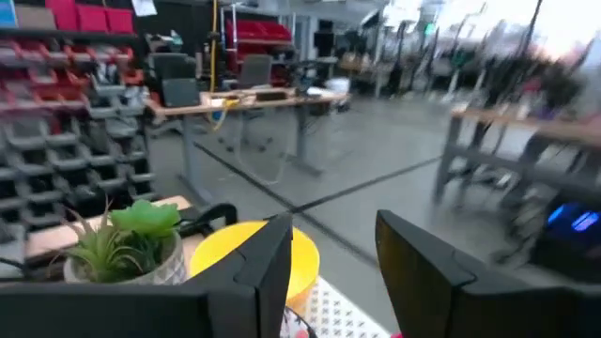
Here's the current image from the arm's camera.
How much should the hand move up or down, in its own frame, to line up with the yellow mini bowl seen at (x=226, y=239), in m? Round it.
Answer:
0.13 metres down
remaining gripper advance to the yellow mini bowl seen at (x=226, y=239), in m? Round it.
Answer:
0.18 metres
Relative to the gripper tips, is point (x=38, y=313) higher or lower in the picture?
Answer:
lower
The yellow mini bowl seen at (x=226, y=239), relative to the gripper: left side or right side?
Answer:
left
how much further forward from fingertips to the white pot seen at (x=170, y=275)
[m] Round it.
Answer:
0.21 metres
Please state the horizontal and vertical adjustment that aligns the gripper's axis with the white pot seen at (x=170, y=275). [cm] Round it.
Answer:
17 centimetres left; 20 centimetres down
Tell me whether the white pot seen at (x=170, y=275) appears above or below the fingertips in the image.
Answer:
below
